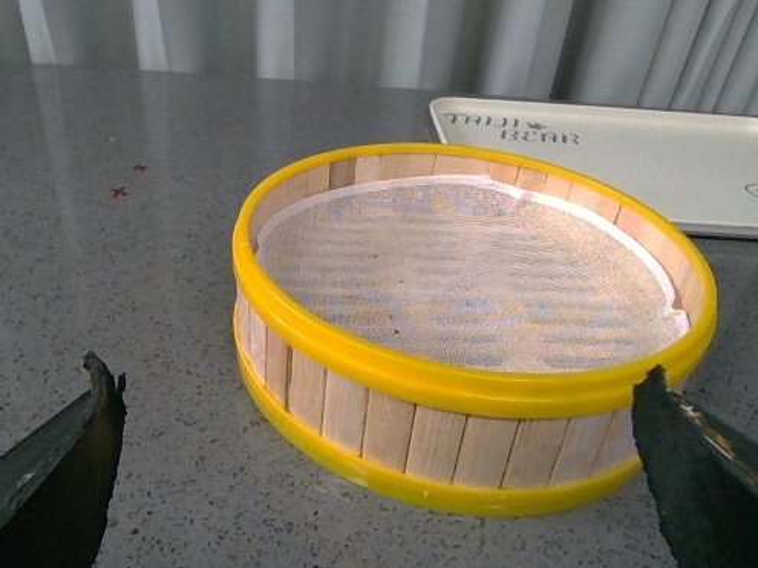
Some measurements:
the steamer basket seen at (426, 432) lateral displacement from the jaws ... 0.030 metres to the right
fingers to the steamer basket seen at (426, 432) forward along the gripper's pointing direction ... 0.082 metres
